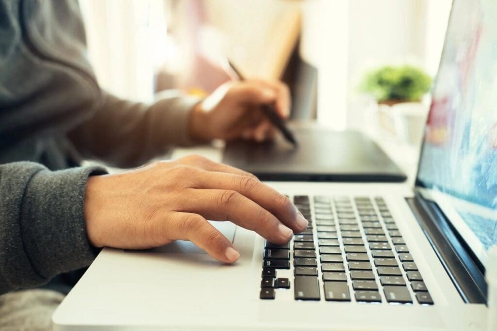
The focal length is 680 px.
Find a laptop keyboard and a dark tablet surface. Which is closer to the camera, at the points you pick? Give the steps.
Laptop keyboard: pixel (345, 255), depth ≈ 46.8 cm
Dark tablet surface: pixel (315, 159), depth ≈ 67.4 cm
Comparison: 46.8 < 67.4
Closer: laptop keyboard
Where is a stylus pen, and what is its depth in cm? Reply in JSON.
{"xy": [271, 114], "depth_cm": 75.8}
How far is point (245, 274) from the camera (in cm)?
44.7
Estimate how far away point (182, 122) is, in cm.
78.2
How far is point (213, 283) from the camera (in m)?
0.438
